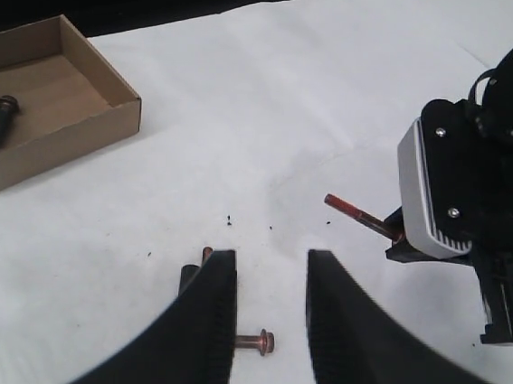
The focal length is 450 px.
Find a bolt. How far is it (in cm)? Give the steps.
Pixel: (263, 341)
Endpoints: (239, 348), (273, 339)
Size in pixels = √((273 - 239)² + (348 - 339)²) = 35 px
Actual size ≈ 2.8 cm
Distance from the camera = focal length × actual size / size in pixels = 450 × 2.8 / 35 = 36.0 cm
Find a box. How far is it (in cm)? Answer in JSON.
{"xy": [79, 107], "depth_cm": 47.5}
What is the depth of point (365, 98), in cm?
61.4
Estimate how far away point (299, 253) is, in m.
0.429
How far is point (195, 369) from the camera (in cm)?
6.6
